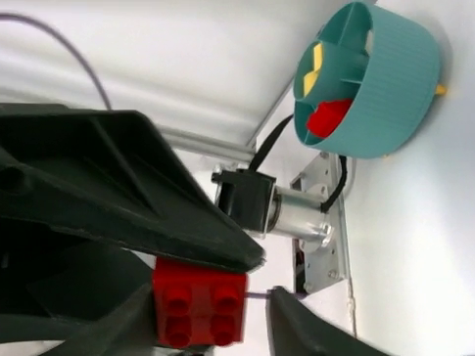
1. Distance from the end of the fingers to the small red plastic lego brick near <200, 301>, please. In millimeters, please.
Roughly 20 millimeters.
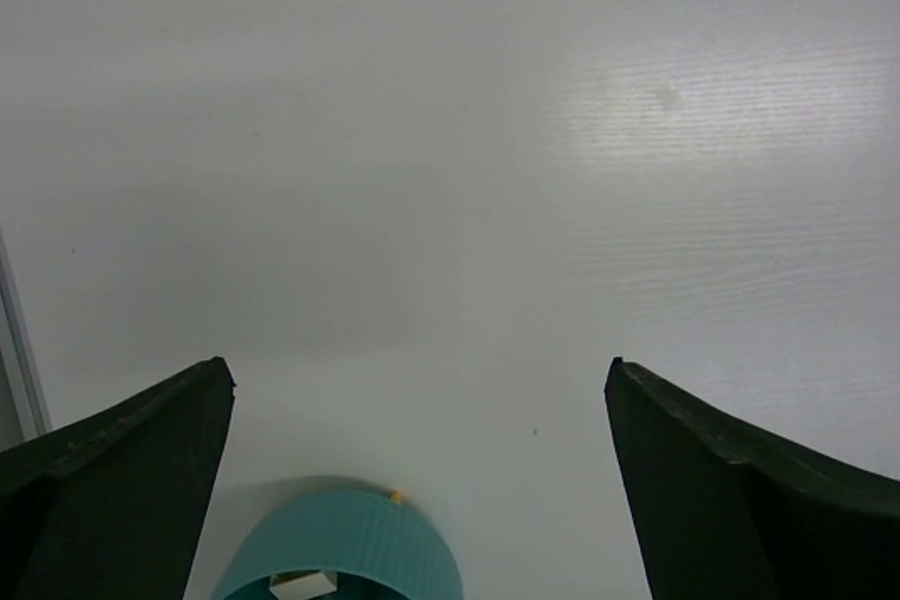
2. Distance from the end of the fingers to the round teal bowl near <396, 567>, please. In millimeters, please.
Roughly 223 millimeters.
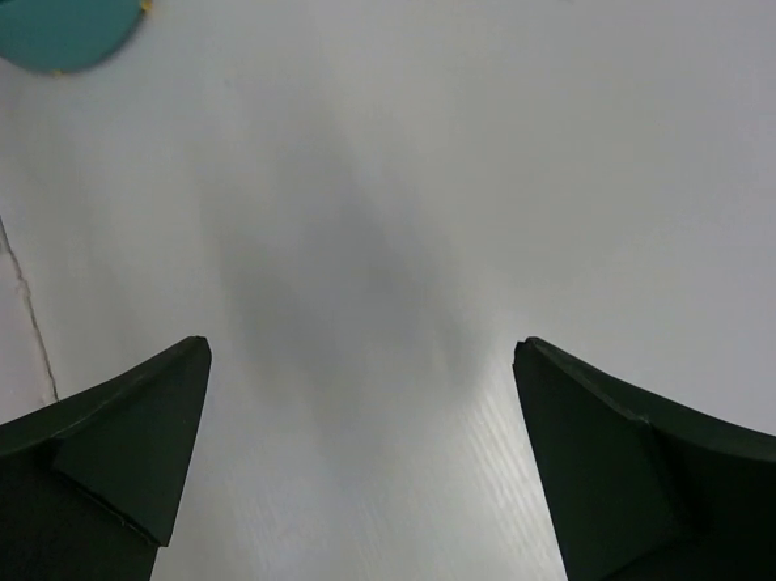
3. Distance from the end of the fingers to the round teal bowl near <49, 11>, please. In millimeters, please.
Roughly 341 millimeters.
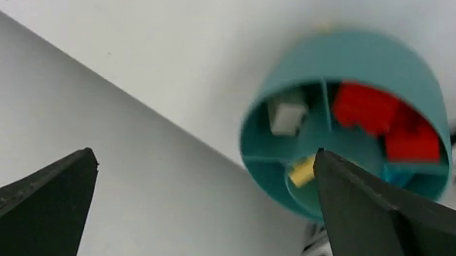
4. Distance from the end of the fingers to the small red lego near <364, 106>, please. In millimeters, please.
Roughly 137 millimeters.
